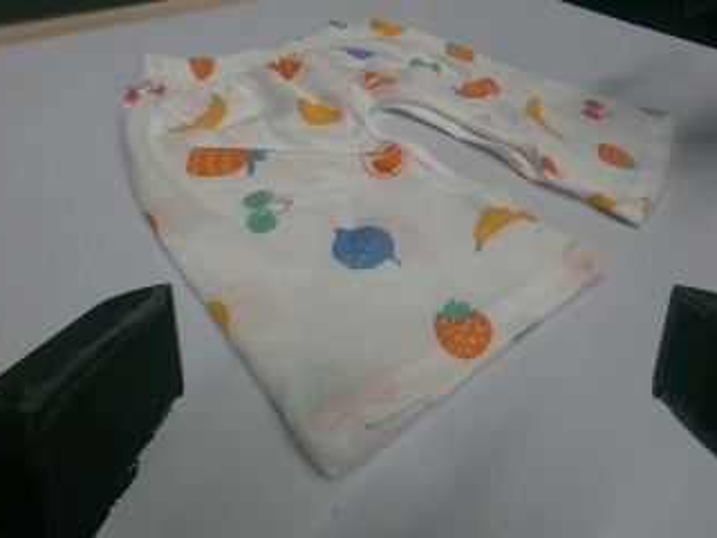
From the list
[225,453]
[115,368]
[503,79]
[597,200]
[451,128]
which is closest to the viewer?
[115,368]

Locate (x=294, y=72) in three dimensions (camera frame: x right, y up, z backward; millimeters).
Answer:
(-43, 132, -328)

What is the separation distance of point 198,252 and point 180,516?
108mm

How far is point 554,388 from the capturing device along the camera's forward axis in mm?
178

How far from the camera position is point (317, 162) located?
0.863 ft

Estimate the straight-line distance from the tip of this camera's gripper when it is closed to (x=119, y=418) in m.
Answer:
0.07

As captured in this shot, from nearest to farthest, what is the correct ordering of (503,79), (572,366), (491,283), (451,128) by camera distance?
(572,366)
(491,283)
(451,128)
(503,79)

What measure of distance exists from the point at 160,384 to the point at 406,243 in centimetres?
16.1

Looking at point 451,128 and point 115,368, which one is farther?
point 451,128

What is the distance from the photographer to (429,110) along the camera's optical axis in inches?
12.32

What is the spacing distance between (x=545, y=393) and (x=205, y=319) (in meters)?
0.13

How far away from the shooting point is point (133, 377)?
7.1cm

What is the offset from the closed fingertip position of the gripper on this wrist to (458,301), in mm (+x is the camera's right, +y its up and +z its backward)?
(29, -6, -90)

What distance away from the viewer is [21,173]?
24.3 cm

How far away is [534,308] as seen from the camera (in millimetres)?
204

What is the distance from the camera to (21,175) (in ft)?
0.79

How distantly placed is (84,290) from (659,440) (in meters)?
0.22

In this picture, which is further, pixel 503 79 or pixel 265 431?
pixel 503 79

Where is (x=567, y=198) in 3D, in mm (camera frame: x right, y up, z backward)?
(117, 39, -266)

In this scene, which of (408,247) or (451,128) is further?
(451,128)

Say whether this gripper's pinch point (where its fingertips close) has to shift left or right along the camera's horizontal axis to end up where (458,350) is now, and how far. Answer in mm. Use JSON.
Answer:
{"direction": "right", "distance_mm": 25}

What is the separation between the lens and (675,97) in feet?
1.24

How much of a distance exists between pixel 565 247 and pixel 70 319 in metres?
0.21

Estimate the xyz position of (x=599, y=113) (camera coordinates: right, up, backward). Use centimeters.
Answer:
(17.6, 11.4, -34.7)

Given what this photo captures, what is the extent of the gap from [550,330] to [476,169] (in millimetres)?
116

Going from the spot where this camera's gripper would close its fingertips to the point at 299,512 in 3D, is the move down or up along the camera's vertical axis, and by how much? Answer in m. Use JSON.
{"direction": "down", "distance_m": 0.063}

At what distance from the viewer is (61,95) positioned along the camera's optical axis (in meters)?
0.30
